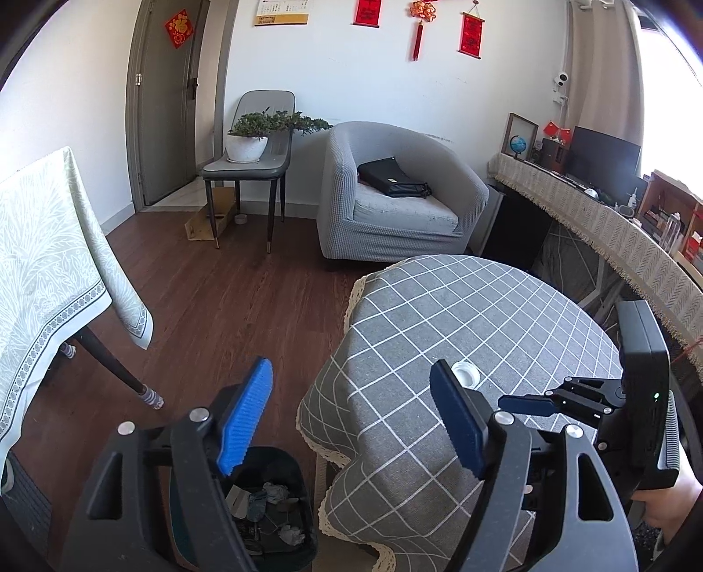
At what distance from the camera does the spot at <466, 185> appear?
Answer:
105.8 cm, roughly.
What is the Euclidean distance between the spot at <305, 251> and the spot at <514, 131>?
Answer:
Around 152.9 cm, point to point.
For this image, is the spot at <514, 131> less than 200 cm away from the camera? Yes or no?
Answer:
Yes
